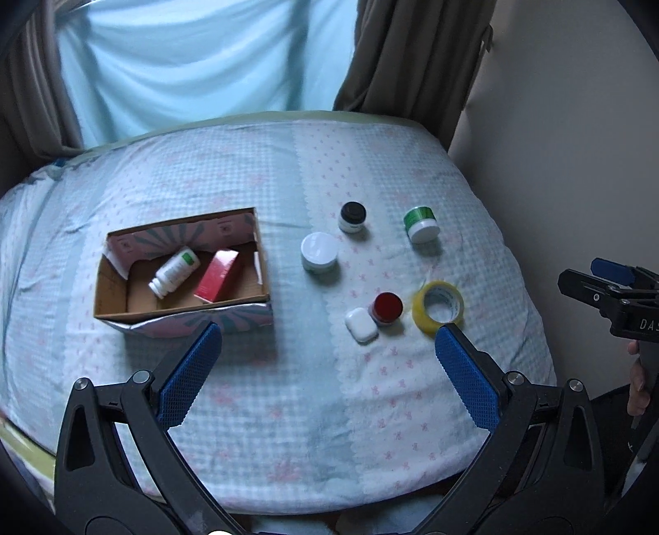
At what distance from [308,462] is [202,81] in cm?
118.7

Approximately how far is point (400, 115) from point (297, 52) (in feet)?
1.575

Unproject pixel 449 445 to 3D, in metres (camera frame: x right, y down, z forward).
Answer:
(0.207, 0.329, 0.302)

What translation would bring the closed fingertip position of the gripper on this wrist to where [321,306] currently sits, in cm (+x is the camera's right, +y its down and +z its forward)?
(-1.3, 5.8, 30.9)

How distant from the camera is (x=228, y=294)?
0.414 m

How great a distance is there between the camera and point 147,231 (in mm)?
370

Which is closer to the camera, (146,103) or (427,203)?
(427,203)

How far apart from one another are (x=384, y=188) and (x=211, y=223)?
41.2cm

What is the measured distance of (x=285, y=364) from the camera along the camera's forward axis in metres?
0.375

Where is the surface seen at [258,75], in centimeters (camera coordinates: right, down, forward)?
(-27.4, -69.6, 78.9)

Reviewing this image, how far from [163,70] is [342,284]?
1.035 m

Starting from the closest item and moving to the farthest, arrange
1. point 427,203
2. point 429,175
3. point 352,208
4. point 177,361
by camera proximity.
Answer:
point 177,361 < point 352,208 < point 427,203 < point 429,175

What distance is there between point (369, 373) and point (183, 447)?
0.337m

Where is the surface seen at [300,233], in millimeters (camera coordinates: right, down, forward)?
(-56, -40, 510)

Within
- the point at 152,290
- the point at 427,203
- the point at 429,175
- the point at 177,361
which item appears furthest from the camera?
the point at 429,175

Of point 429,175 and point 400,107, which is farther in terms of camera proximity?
point 400,107

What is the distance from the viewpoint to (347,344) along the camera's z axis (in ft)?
1.325

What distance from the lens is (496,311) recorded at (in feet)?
1.485

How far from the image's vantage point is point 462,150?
0.854 meters

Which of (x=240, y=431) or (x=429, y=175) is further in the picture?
(x=429, y=175)

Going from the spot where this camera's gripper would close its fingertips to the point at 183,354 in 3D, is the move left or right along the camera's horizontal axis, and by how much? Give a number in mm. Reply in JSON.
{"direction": "left", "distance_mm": 54}

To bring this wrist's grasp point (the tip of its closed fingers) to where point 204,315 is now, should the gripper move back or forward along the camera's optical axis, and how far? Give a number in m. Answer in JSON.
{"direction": "forward", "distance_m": 0.195}

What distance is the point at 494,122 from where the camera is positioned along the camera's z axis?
0.661m

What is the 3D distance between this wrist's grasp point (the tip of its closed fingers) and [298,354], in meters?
0.291

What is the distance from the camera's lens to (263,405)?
330 mm

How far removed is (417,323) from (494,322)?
191 mm

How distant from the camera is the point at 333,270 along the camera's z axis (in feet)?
1.569
